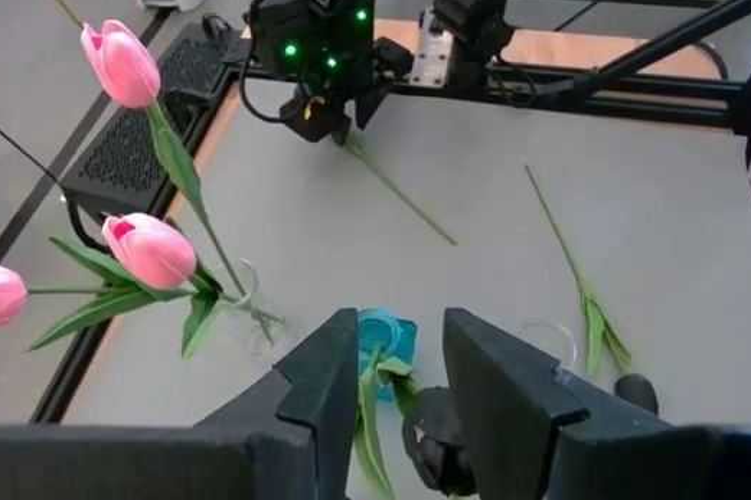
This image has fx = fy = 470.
**To focus on the black tulip at column 434, row 443 instead of the blue vase at column 379, row 336, should a photographer set the lens farther or nearer?**
nearer

**Towing the black tulip at column 434, row 443 and the blue vase at column 379, row 336 away from the lens together, is the blue vase at column 379, row 336 the trailing one?**
no

